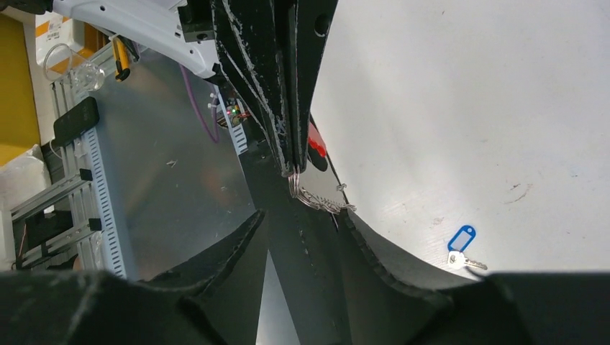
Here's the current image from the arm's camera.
Pulling the blue tag near (462, 238) toward the side edge of the photo it's closest to: left or right?
Answer:
right
Say someone nudges the blue tag near (462, 238) straight toward the middle of the picture. Would it slide right or left?
Answer:
left
If the gripper swept sideways toward the key near (458, 260), which of its sides, left or right, would the gripper reach first, as seen from the camera?
Answer:
left
